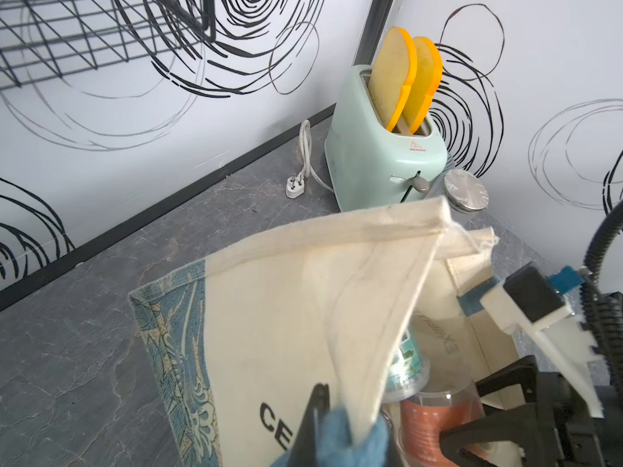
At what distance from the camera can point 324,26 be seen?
1.696 ft

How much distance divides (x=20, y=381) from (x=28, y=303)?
80 millimetres

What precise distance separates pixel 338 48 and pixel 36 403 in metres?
0.659

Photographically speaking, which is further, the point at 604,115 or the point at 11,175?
the point at 604,115

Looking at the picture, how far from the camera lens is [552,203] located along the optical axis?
1.797 ft

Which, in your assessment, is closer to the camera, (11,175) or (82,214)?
(11,175)

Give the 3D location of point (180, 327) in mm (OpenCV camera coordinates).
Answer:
(-84, 58, 200)

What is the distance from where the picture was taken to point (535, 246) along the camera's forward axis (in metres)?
0.613

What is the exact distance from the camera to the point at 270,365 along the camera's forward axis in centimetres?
13.8

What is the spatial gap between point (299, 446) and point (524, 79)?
64.5cm

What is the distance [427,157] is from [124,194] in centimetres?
42.3

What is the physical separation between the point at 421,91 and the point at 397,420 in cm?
37.0

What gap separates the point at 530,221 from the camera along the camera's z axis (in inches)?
23.41

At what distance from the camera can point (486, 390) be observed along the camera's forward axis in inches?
9.61

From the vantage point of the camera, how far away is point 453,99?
583 millimetres

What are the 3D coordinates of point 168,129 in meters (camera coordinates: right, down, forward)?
(-0.194, -0.135, 0.423)

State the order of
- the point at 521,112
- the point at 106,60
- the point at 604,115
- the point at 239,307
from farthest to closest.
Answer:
the point at 521,112
the point at 604,115
the point at 106,60
the point at 239,307

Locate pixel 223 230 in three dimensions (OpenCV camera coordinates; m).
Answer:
(-0.129, -0.004, 0.454)

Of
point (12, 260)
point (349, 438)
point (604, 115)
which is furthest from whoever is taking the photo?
point (604, 115)

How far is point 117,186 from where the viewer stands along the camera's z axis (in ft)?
1.373

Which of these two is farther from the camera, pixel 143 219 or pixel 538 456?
pixel 143 219

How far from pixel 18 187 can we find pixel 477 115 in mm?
713

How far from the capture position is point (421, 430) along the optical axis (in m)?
0.228
